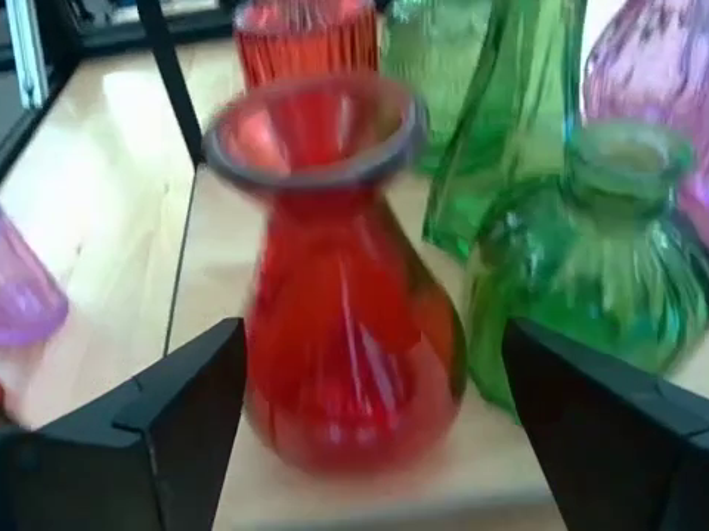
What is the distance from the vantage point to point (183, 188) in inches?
13.13

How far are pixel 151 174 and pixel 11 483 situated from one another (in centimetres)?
35.0

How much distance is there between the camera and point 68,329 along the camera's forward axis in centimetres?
24.7

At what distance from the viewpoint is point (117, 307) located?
25.5cm

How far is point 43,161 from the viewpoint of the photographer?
0.381 m

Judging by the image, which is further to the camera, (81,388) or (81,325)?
(81,325)

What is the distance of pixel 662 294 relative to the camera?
119 mm

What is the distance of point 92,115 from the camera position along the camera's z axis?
43.5cm

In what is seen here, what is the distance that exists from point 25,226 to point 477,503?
1.086 ft

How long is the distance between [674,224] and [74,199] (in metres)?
0.357

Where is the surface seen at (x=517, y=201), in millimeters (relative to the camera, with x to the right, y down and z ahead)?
(47, -19, 144)

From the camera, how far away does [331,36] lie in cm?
18.4

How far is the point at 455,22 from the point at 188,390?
184 mm

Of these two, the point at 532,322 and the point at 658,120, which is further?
the point at 658,120

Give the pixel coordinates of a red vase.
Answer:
[349,319]

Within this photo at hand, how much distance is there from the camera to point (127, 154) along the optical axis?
0.376 m

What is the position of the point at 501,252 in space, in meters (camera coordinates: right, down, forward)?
(0.042, -0.004, 0.140)

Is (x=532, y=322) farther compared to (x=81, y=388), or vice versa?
(x=81, y=388)
